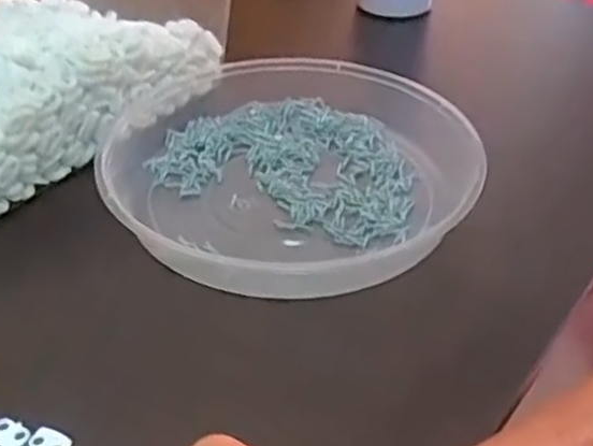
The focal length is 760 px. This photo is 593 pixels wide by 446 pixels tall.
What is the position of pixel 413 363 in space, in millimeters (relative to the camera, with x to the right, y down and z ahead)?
(172, 208, 1119)

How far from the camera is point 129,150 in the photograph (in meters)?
0.542

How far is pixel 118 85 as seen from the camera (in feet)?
1.729

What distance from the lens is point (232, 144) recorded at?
21.56 inches

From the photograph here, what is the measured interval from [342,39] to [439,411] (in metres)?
0.584

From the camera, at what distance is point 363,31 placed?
82.4 centimetres

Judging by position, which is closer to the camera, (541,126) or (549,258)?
(541,126)

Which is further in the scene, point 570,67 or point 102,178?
point 570,67

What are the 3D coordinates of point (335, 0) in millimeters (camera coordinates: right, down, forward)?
(41, -231, 807)

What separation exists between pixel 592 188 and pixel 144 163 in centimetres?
63.3

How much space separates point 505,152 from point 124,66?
58.1 centimetres

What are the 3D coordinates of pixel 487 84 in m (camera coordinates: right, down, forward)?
(0.223, -0.162, 0.904)

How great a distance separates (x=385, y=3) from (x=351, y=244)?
369mm

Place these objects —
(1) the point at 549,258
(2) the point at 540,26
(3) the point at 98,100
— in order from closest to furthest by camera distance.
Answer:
1. (3) the point at 98,100
2. (2) the point at 540,26
3. (1) the point at 549,258

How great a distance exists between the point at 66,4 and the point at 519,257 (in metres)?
0.662

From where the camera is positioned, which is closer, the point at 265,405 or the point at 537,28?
the point at 537,28

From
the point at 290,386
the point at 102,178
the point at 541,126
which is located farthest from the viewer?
the point at 290,386

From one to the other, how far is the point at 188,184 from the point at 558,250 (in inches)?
25.97

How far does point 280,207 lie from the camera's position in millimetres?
489

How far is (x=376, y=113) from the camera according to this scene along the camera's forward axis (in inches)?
22.45

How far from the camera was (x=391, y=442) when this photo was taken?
3.680 ft

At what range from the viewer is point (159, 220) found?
47.3 cm

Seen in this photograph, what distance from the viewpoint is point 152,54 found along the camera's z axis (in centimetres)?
53.8
